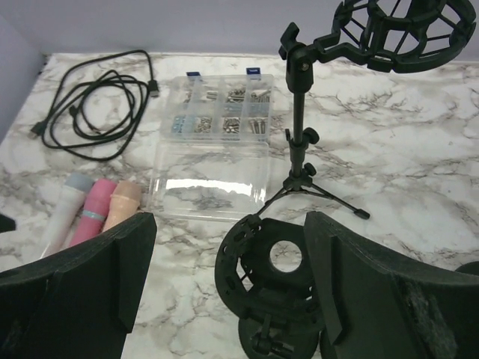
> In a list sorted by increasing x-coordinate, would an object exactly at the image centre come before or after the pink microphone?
After.
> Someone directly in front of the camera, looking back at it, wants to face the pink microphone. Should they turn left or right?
Right.
